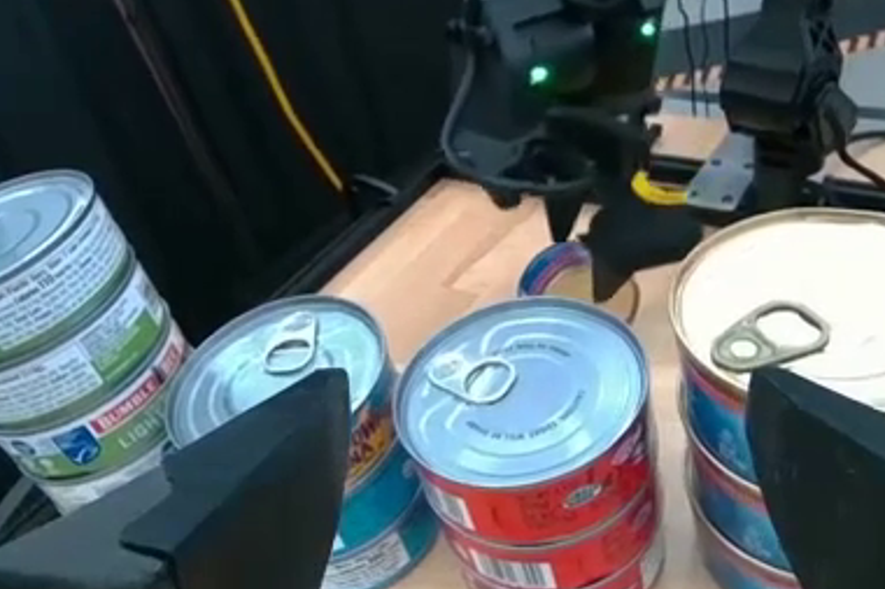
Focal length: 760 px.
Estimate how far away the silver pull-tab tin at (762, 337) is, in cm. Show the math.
Actual size ≈ 3.2 cm
Opposite edges: (713, 354), (821, 318)
Apparent size = √((821 − 713)² + (354 − 318)²) = 114 px
Depth = focal length × actual size ÷ apparent size = 760 × 3.2 ÷ 114 = 21.3 cm
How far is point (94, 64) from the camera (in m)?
1.60
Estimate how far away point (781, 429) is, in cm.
9.5
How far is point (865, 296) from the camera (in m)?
0.21
